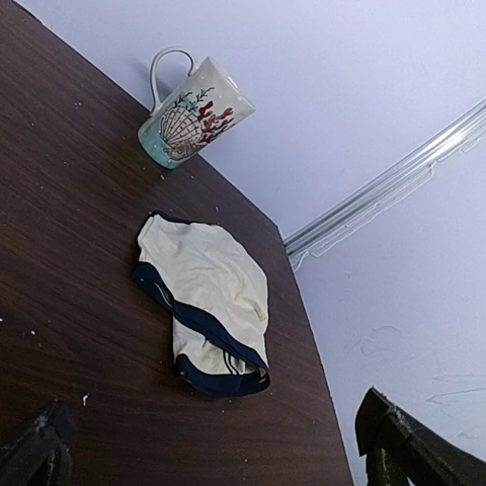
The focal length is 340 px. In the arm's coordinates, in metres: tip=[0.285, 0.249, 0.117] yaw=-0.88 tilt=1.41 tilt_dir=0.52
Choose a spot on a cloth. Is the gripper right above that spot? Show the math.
Cloth: at (193, 268)
Where the gripper would land: (60, 466)
Offset right in the image: about 0.071 m
Offset up in the image: about 0.200 m
Image right, in the arm's axes = (cos(yaw), sin(yaw)) = (cos(-0.88), sin(-0.88)) = (0.637, -0.771)
Image up, in the arm's axes = (-sin(yaw), cos(yaw)) = (0.771, 0.637)
Move = offset right * image right + offset up * image up = 0.071 * (0.637, -0.771) + 0.200 * (0.771, 0.637) = (0.199, 0.073) m
Target = tip + move = (0.285, 0.249) + (0.199, 0.073) = (0.484, 0.322) m
Distance to move = sqrt(0.199^2 + 0.073^2) = 0.212 m
Lined up (within 0.02 m)? 0.212 >= 0.02, so no
